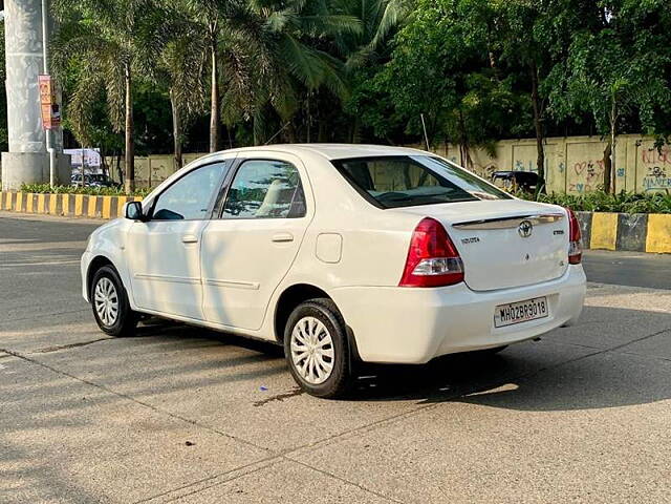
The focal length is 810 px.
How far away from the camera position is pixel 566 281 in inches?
209

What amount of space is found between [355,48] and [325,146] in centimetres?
3061

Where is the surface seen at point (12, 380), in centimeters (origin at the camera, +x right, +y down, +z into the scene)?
(-228, 91, 569)

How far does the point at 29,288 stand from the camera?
983 cm

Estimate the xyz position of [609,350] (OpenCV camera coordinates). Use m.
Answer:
(2.16, 0.77, 6.34)

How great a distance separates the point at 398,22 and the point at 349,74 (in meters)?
2.90

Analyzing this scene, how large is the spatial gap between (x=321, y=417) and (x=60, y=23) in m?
24.2

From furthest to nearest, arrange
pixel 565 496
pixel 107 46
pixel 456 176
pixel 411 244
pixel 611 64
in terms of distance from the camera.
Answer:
pixel 107 46 → pixel 611 64 → pixel 456 176 → pixel 411 244 → pixel 565 496

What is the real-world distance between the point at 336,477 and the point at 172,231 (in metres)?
2.96

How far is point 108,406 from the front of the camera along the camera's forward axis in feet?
16.5

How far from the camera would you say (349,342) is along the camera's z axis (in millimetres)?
4879

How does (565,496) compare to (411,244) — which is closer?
(565,496)

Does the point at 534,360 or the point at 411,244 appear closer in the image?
the point at 411,244

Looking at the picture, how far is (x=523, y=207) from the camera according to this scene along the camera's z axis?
17.1 ft

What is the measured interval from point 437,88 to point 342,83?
526 cm

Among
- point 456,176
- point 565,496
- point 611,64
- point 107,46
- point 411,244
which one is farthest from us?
point 107,46

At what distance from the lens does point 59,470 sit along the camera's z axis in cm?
400

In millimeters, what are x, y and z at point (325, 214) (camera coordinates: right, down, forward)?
(-63, -236, 5117)

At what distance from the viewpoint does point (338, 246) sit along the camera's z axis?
16.2 ft

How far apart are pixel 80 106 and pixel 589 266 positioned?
18.2 metres

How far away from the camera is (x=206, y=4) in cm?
2170

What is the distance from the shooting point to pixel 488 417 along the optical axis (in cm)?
471

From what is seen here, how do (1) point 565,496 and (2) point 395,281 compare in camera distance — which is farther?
(2) point 395,281
